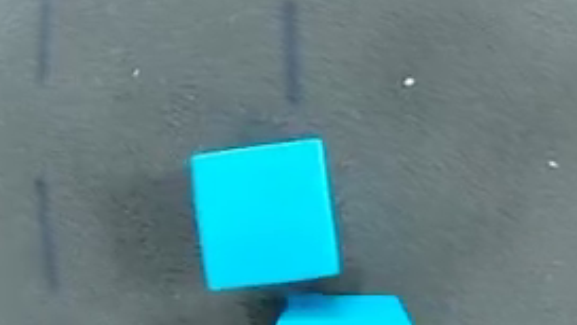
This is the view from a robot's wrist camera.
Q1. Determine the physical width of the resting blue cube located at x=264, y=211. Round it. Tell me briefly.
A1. It's about 3 cm across.

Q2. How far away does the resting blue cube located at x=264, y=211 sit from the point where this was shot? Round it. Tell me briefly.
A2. 9 cm.

